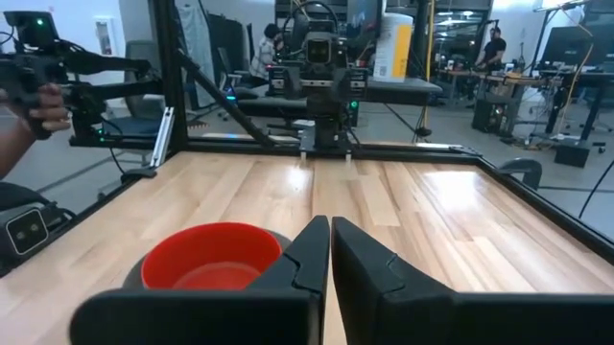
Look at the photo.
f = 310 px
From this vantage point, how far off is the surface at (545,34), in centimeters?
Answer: 370.4 cm from the camera.
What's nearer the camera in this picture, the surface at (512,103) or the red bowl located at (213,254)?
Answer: That would be the red bowl located at (213,254).
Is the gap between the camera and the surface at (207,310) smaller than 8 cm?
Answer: yep
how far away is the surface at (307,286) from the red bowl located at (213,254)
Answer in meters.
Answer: Close to 0.283 m.
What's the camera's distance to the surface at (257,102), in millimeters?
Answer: About 1162 mm from the camera.
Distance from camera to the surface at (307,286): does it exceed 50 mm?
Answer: yep
